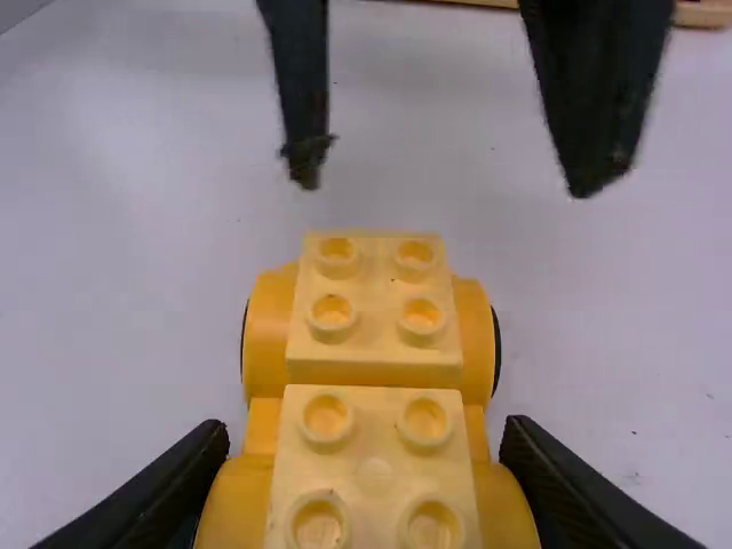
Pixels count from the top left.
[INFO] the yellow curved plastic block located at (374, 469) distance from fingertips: 26 millimeters
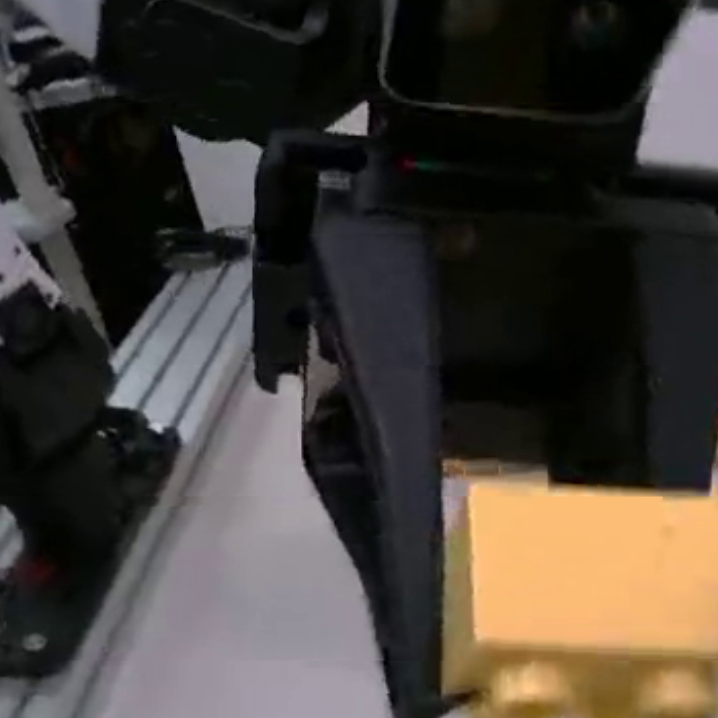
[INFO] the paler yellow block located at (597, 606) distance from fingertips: 25 millimeters
